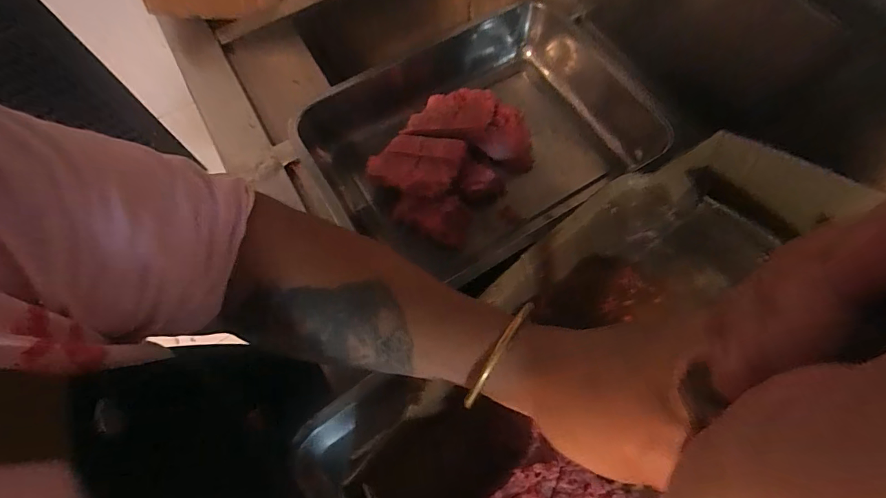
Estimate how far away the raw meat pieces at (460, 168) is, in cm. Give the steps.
Edge pixels: (503, 102), (399, 220)
True span ≈ 21.8 cm
Span in the image = sqrt((503 - 399)^2 + (220 - 102)^2) = 157 px
Focal length ≈ 430 px
Distance = focal length * true span / span in the image = 430 * 21.8 / 157 = 59.7 cm
